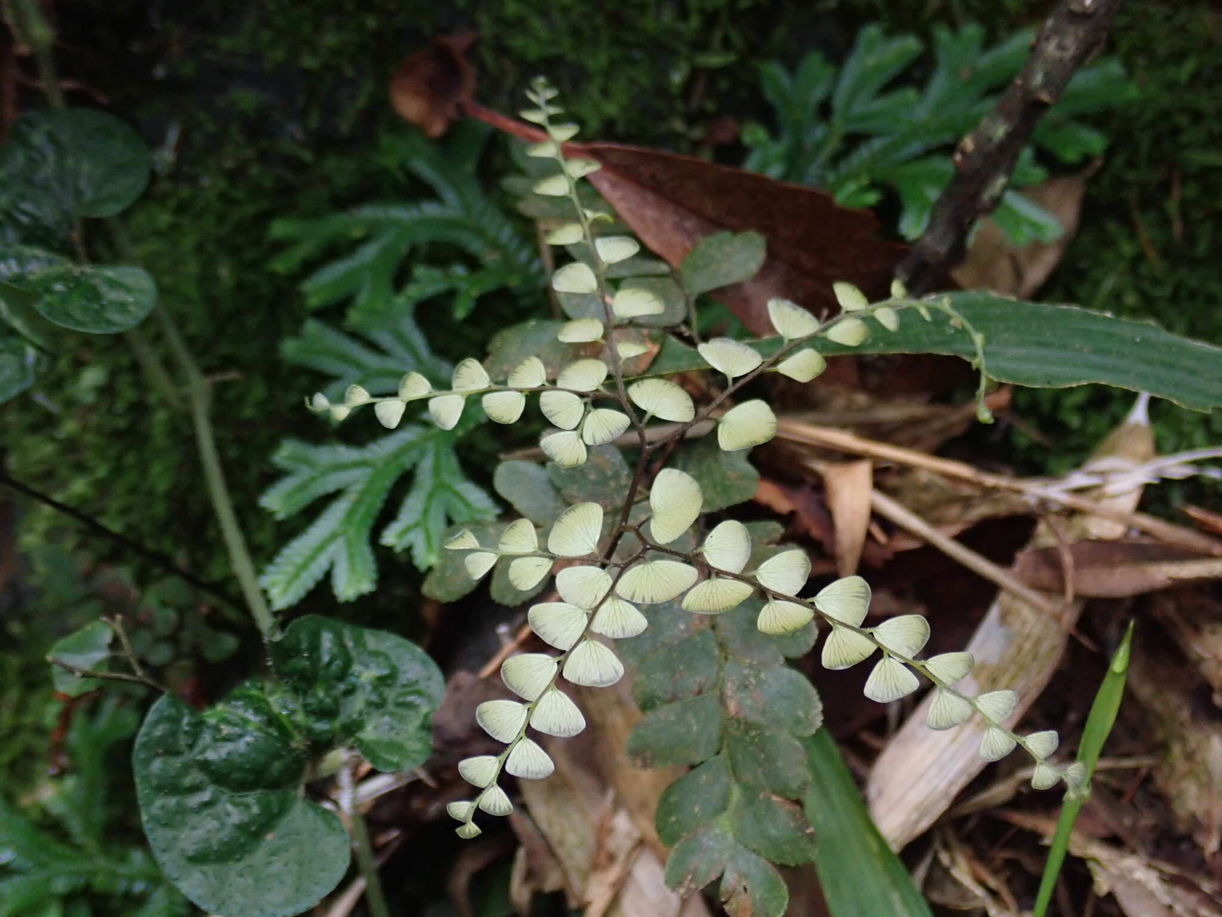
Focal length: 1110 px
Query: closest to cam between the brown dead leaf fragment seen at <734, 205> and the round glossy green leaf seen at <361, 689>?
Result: The round glossy green leaf
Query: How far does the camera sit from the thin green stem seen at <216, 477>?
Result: 26.6 centimeters
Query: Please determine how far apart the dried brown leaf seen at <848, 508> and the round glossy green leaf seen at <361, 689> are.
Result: 11.0 centimeters
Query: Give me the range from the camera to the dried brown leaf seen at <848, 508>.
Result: 24.3 centimeters
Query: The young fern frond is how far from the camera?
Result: 18.1 centimeters
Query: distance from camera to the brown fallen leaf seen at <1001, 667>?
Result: 23.6 centimeters
